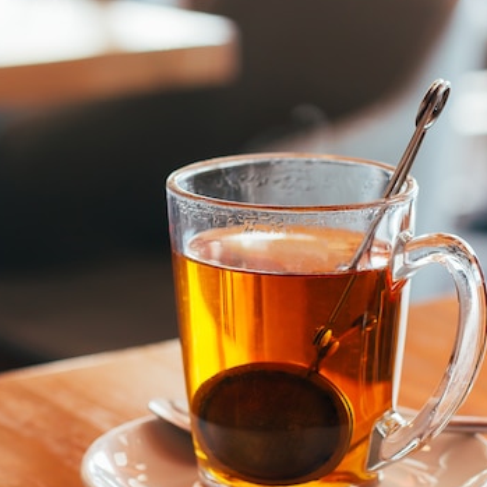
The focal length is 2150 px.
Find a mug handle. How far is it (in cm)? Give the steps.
Location: (462, 353)
Edges: (412, 451), (459, 239)
Size in pixels = √((459 − 412)² + (451 − 239)²) = 217 px
Real size ≈ 7.0 cm
Distance from the camera = focal length × real size ÷ size in pixels = 2150 × 7.0 ÷ 217 = 69.4 cm
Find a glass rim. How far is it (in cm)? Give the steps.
Location: (297, 208)
Edges: (166, 177), (417, 186)
Size in pixels = √((417 − 166)² + (186 − 177)²) = 251 px
Real size ≈ 8.5 cm
Distance from the camera = focal length × real size ÷ size in pixels = 2150 × 8.5 ÷ 251 = 72.8 cm
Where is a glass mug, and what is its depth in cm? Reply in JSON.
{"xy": [306, 330], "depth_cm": 68.9}
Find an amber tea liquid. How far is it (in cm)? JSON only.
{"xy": [276, 342], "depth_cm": 68.8}
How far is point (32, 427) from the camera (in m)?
0.80
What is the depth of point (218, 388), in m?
0.70
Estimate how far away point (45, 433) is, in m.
0.79
